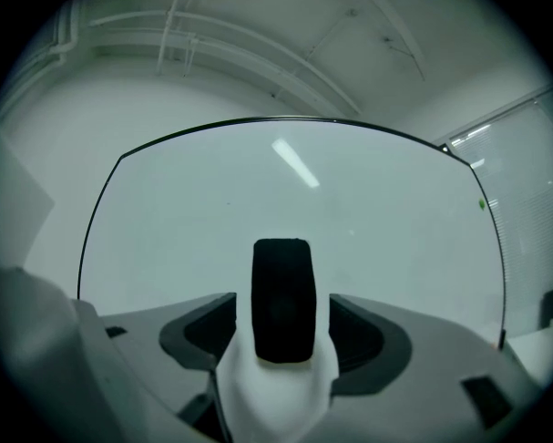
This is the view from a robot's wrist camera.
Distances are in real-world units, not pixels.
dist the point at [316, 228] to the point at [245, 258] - 3.5 inches
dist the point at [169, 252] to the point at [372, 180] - 12.2 inches
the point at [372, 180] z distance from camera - 7.1 inches
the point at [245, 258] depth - 5.9 inches
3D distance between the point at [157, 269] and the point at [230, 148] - 8.7 inches
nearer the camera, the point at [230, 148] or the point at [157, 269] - The point at [157, 269]
